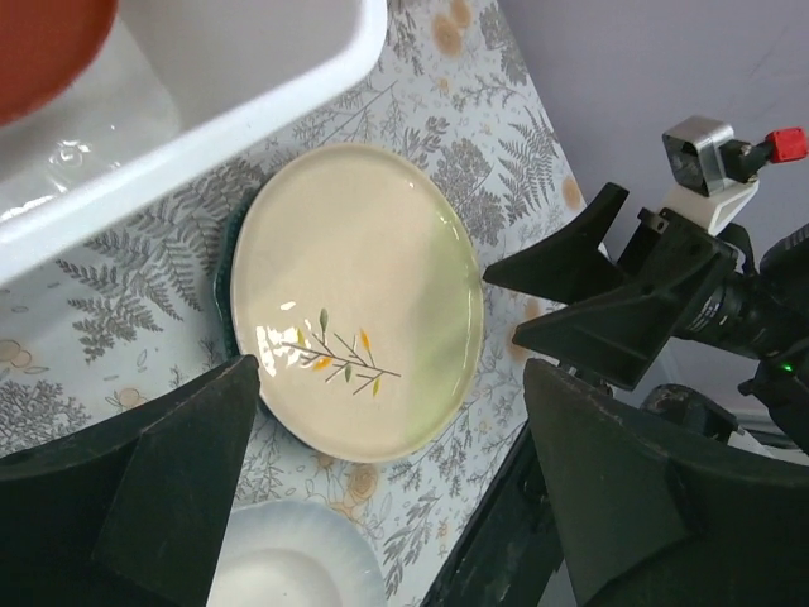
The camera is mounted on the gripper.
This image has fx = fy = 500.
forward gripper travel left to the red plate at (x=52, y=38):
118 millimeters
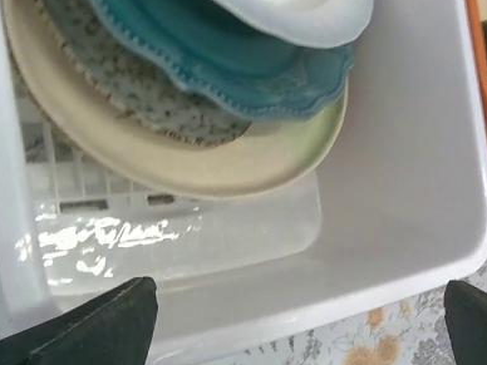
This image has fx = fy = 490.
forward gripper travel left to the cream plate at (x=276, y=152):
153 millimeters
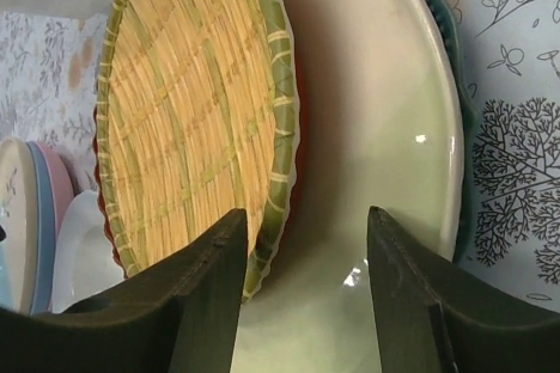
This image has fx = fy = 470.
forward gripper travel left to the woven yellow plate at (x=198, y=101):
73 millimeters
